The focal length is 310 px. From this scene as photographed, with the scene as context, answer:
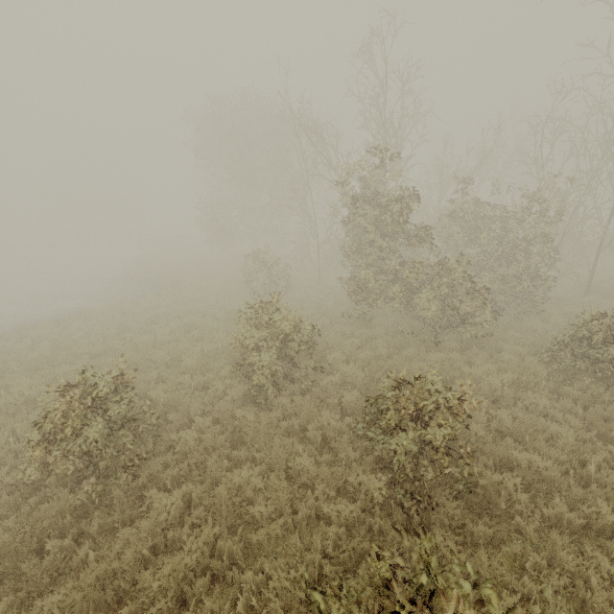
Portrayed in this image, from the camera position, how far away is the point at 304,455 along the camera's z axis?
222 inches

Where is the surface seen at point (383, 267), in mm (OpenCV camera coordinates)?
(2855, -1490, 11492)

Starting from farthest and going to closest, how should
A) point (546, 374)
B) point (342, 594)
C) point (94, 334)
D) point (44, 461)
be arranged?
point (94, 334) → point (546, 374) → point (44, 461) → point (342, 594)

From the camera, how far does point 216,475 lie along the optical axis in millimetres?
5734

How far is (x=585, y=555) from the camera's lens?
423 centimetres

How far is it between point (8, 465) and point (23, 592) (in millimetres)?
2942

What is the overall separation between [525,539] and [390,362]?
5.23 meters

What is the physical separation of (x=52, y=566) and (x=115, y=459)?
1956 mm

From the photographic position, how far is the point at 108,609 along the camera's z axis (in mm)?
3984

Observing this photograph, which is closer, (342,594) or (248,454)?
(342,594)

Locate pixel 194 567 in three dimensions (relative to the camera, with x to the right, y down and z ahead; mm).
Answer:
(-1543, 3566, 4203)

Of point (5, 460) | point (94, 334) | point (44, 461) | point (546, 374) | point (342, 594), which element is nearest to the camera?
point (342, 594)

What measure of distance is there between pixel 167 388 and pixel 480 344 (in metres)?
10.2

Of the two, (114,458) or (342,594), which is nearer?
(342,594)

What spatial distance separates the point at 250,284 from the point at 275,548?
15374 mm

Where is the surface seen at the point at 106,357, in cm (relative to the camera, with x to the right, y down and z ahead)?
(-700, 176, 1074)

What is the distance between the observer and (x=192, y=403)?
7543 mm

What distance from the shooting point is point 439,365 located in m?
9.23

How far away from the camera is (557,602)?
12.7 ft

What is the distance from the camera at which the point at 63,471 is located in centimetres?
568

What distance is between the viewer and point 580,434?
6172 mm

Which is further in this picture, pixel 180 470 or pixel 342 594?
pixel 180 470
